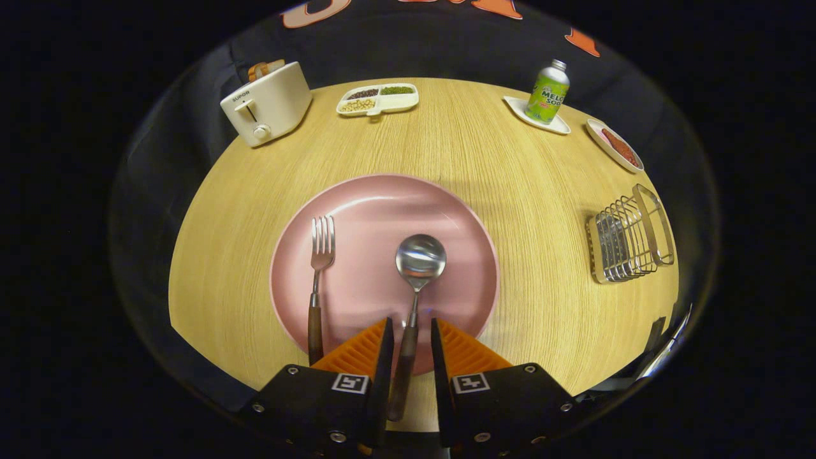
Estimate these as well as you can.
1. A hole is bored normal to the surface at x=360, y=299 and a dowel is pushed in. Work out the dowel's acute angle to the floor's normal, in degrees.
2
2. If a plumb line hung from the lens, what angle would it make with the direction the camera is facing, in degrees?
25
